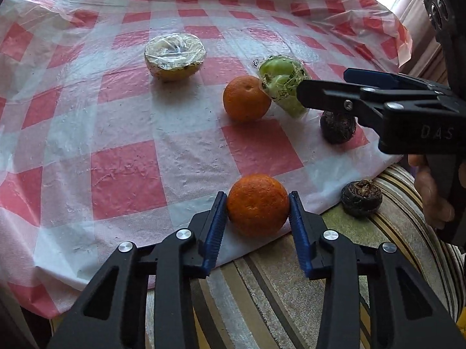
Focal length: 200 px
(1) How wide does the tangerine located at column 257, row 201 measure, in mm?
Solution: 36 mm
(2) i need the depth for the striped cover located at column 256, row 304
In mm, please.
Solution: 86 mm
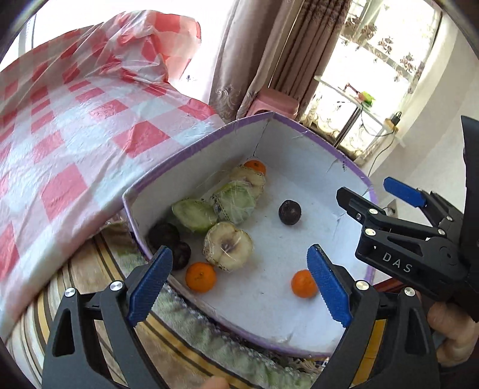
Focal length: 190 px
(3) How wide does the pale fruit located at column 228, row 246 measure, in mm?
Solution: 62 mm
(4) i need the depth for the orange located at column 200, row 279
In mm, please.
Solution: 194 mm
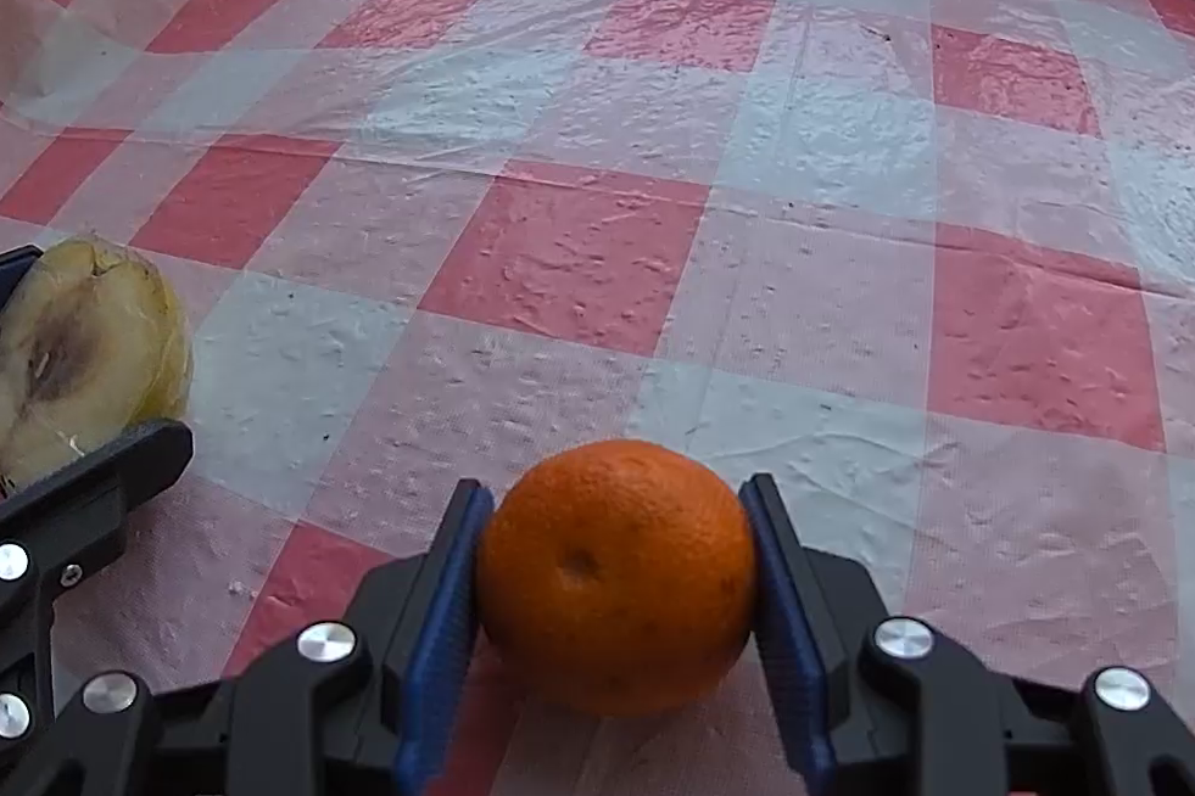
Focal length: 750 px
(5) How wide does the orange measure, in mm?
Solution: 38 mm
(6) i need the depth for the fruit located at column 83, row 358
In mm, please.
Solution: 127 mm
